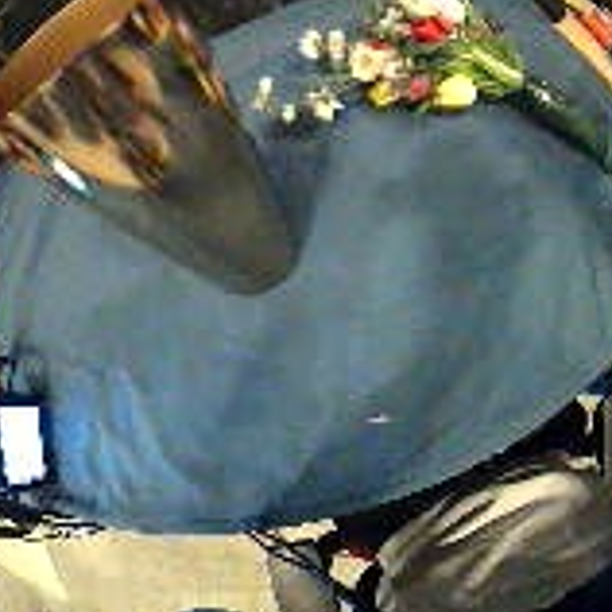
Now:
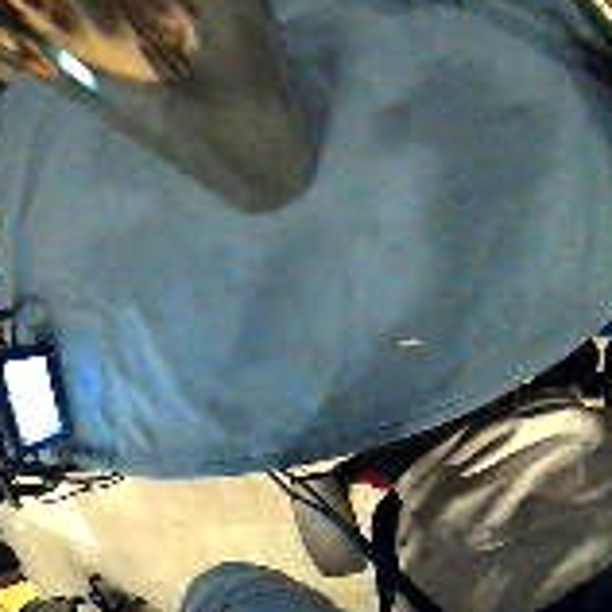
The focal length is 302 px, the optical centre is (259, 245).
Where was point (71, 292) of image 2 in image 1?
[68, 350]
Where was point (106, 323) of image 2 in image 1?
[98, 383]
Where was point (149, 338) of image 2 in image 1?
[138, 402]
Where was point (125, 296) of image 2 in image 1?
[118, 360]
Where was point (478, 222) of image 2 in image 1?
[448, 304]
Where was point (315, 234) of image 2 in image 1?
[297, 315]
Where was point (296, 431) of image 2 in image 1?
[275, 497]
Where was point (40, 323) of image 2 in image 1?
[36, 375]
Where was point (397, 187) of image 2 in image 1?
[372, 273]
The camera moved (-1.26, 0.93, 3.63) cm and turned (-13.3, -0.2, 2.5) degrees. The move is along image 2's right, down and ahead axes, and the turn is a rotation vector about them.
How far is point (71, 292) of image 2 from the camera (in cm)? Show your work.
Same point in image 1: (68, 350)
Lens distortion: too large to triangulate
Depth ≈ 39.3 cm
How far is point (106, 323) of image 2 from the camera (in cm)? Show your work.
Same point in image 1: (98, 383)
Lens distortion: too large to triangulate
Depth ≈ 36.5 cm
